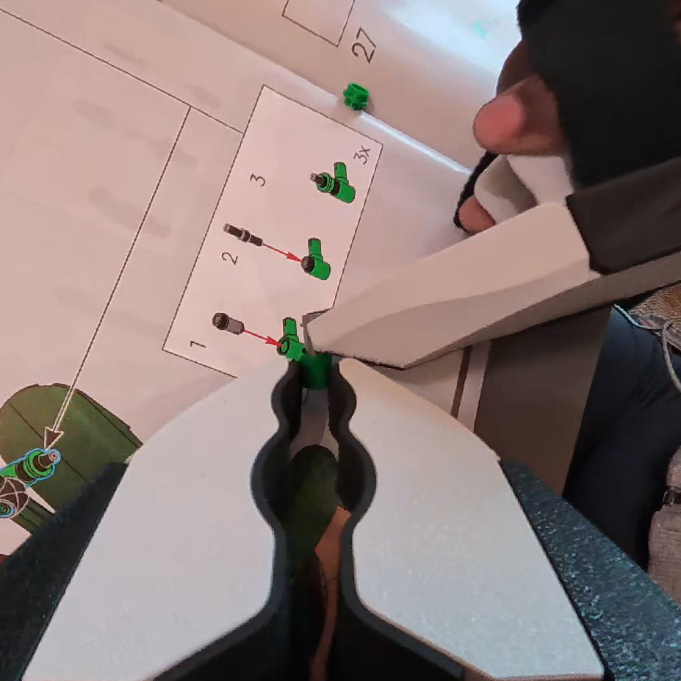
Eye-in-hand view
the loose stud at pixel (356, 95) depth from viewpoint = 7.1 in.
the open booklet at pixel (37, 127) depth from viewpoint = 5.7 in.
the spot at (660, 419) depth from viewpoint = 12.6 in.
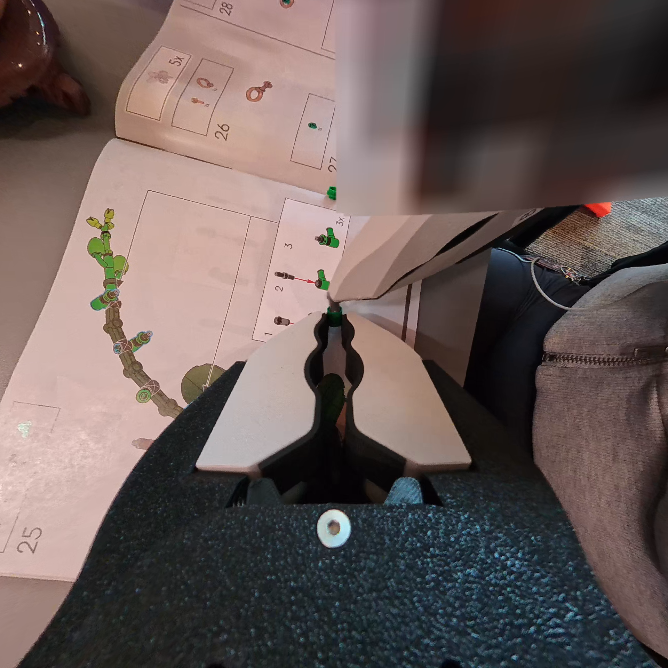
the spot at (85, 137) depth from viewpoint = 5.8 in.
the grey table at pixel (29, 162) depth from viewpoint = 5.5 in.
the open instruction booklet at pixel (173, 231) depth from viewpoint = 5.7 in.
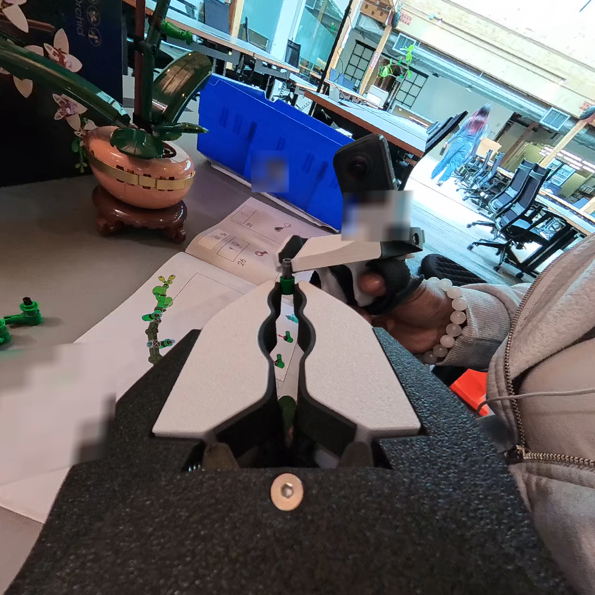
the open instruction booklet at pixel (208, 287) depth from viewpoint = 9.3 in.
the dark product box at pixel (94, 69) depth from viewpoint = 9.6 in.
the pink pot at pixel (140, 174) depth from viewpoint = 8.1 in.
